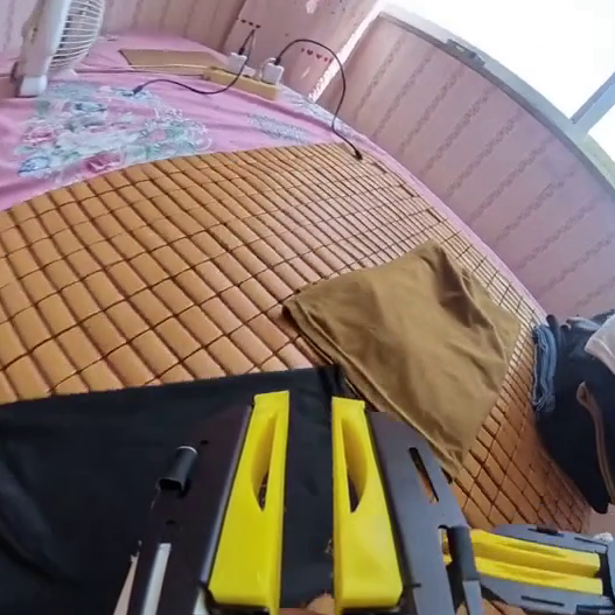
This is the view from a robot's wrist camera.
Say which is more distant from the camera: pixel (250, 313) or pixel (320, 142).
Pixel (320, 142) is the more distant one.

Who is nearer to the camera, pixel (193, 379) or pixel (413, 341)?
Pixel (193, 379), I think.

What depth would a depth sensor at the camera report for pixel (211, 348) in cm? No need to be exact.
Estimated at 27 cm.

distance from pixel (211, 348) to pixel (313, 599) in cm? No need to be exact.
Roughly 21 cm.

How far into the scene is pixel (127, 309), counting from the camera in cm? No need to be exact.
Around 26 cm.

What distance separates pixel (313, 599) from the camera in cm? No need to be exact.
I'd say 17 cm.

Distance, pixel (127, 309) to pixel (250, 313) in cm? No need to be exact.
About 11 cm.

